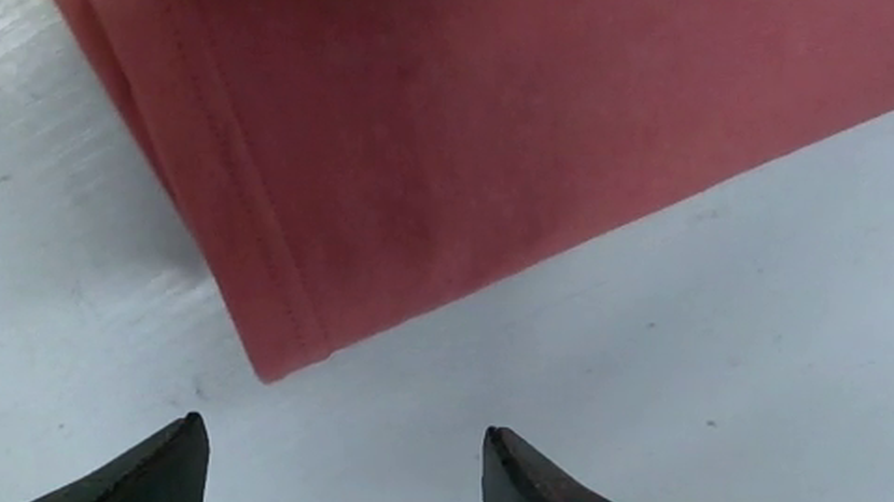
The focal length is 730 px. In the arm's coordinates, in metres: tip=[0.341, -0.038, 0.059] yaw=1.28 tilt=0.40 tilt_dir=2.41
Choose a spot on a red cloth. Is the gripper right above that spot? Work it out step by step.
Red cloth: at (389, 101)
Spot straight below the gripper: (322, 347)
Error right in the image: about 0.016 m
Error up in the image: about 0.058 m
Image right, in the arm's axes = (cos(yaw), sin(yaw)) = (cos(1.28), sin(1.28)) = (0.287, 0.958)
Image up, in the arm's axes = (-sin(yaw), cos(yaw)) = (-0.958, 0.287)
Move = error right * image right + error up * image up = 0.016 * (0.287, 0.958) + 0.058 * (-0.958, 0.287) = (-0.051, 0.032) m
Target = tip + move = (0.341, -0.038) + (-0.051, 0.032) = (0.290, -0.006) m
Length of the move = sqrt((-0.051)^2 + 0.032^2) = 0.060 m
Lined up (within 0.02 m)? 0.060 >= 0.02, so no
